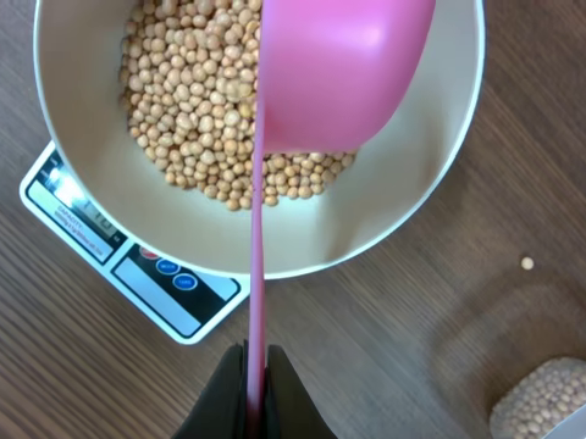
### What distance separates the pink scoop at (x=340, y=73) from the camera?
roughly 10.7 cm

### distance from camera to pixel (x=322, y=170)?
roughly 21.0 cm

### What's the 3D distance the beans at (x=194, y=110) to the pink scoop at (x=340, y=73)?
roughly 10.5 cm

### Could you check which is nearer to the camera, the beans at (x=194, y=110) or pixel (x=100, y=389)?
the beans at (x=194, y=110)

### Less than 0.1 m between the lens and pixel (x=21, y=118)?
no

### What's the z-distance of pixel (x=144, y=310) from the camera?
roughly 25.0 cm

